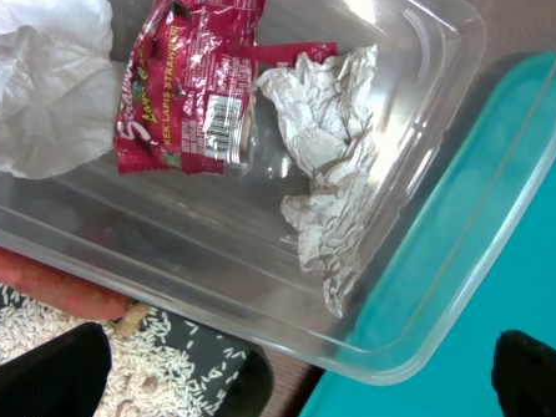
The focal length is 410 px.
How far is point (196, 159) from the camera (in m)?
0.207
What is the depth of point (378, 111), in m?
0.234
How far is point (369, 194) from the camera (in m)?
0.241
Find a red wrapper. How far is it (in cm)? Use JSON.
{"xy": [196, 79], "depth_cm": 20.0}
